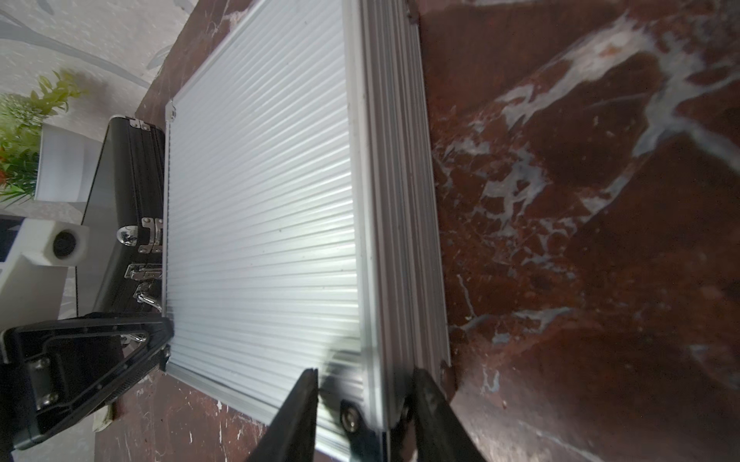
Q1. Pick the farther one: the surface at <398, 112> or the ribbed lid at <261, 219>.
(a) the surface at <398, 112>
(b) the ribbed lid at <261, 219>
A1. (b) the ribbed lid at <261, 219>

Q2. Need depth of the surface at <587, 49> from the camera.
(a) 10.8 centimeters
(b) 35.7 centimeters
(c) 19.7 centimeters
A2. (a) 10.8 centimeters

Q3. hey which is further back, the larger black poker set case at <128, 223> or the surface at <517, 222>
(a) the surface at <517, 222>
(b) the larger black poker set case at <128, 223>
A3. (b) the larger black poker set case at <128, 223>

Q4. is the surface at <156, 53> closer than 20 centimeters to the camera
(a) No
(b) Yes
A4. (a) No

Q5. nearer the camera? the surface at <632, 312> or the surface at <450, 68>
(a) the surface at <450, 68>
(b) the surface at <632, 312>
A5. (b) the surface at <632, 312>

